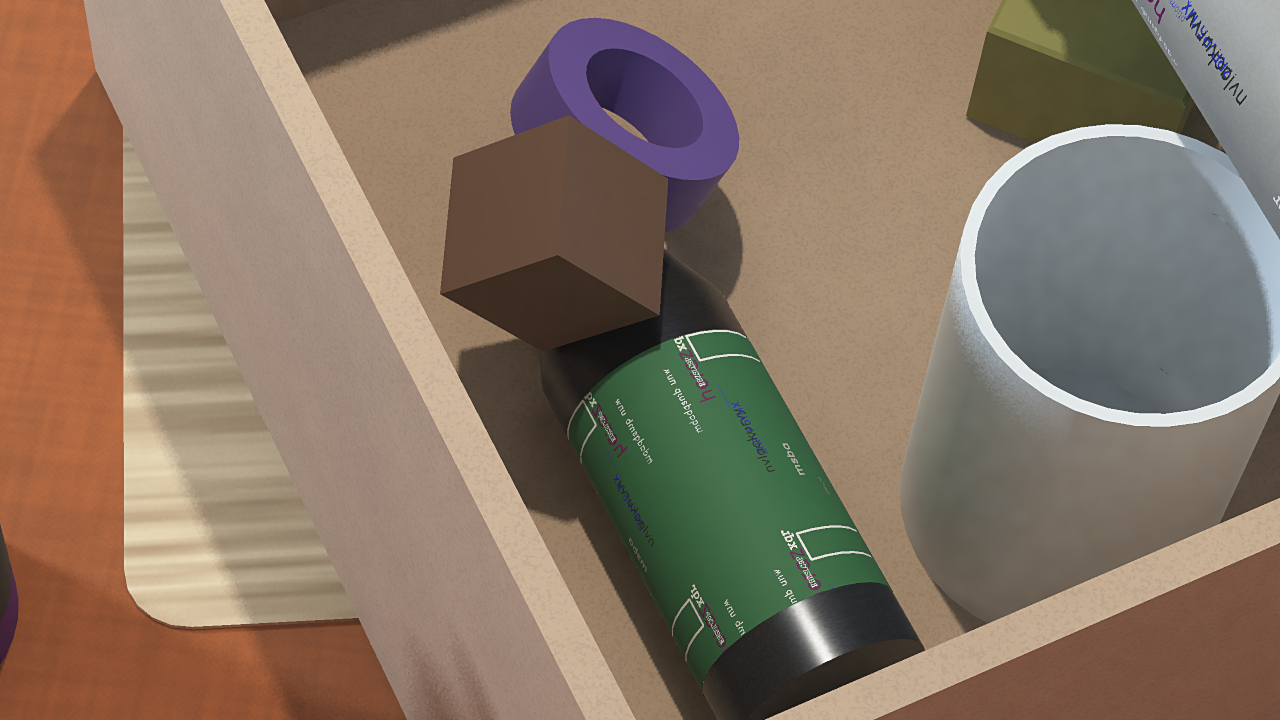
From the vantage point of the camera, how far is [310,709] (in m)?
0.720

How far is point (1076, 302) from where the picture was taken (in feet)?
2.425

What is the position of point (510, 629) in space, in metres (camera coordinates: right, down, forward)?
(-0.023, 0.049, 0.569)

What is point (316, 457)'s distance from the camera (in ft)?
2.304

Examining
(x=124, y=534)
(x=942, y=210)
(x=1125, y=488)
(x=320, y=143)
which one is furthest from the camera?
(x=942, y=210)

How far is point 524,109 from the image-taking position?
2.429 ft

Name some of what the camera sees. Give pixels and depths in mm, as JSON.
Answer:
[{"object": "bottle", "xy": [724, 506], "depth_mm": 694}, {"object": "mug", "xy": [1109, 321], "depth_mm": 744}]

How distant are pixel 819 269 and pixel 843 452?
0.170 feet

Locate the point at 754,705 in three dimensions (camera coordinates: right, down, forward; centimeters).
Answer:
(2.5, 7.5, 68.0)

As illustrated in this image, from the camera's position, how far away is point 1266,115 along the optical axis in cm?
63.9

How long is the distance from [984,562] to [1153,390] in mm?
73

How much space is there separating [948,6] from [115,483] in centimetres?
25.1

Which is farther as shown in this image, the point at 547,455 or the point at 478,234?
the point at 547,455

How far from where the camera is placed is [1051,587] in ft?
2.329

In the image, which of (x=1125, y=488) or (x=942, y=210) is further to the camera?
(x=942, y=210)

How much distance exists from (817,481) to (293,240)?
14.2 cm

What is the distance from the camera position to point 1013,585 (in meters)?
0.715

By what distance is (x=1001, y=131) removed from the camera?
0.805m
